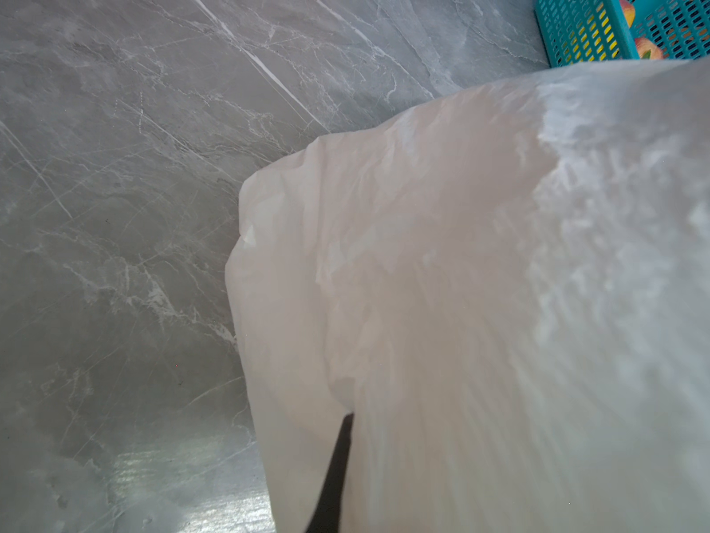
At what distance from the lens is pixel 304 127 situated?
1.023ft

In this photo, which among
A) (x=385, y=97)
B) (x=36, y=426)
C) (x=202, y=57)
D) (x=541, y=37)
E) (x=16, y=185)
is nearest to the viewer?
(x=36, y=426)

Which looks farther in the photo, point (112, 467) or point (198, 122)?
point (198, 122)

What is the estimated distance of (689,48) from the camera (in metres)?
0.436

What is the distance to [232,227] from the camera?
27.0 cm

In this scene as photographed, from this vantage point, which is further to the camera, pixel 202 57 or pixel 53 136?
pixel 202 57

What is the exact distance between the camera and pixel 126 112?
27.2 centimetres

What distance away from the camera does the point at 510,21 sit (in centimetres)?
44.0

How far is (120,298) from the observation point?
9.32 inches

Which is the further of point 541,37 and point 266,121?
point 541,37

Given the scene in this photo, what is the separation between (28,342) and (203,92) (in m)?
0.238

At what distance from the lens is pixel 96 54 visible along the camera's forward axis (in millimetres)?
278

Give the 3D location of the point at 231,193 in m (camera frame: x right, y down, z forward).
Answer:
(-0.114, -0.063, 0.277)

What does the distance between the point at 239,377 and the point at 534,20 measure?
0.618 m

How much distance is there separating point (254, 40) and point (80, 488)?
1.291ft

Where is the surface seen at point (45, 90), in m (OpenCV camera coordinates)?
(-0.266, -0.142, 0.260)

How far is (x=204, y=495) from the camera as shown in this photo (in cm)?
22.1

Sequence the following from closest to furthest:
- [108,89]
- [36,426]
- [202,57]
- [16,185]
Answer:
[36,426] → [16,185] → [108,89] → [202,57]

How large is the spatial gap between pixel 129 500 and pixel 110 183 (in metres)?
0.226

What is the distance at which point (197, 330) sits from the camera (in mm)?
244

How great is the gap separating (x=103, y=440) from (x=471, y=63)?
1.745 feet

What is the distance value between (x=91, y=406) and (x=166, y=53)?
298 millimetres

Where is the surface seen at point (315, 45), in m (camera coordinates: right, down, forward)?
(-0.045, -0.237, 0.340)
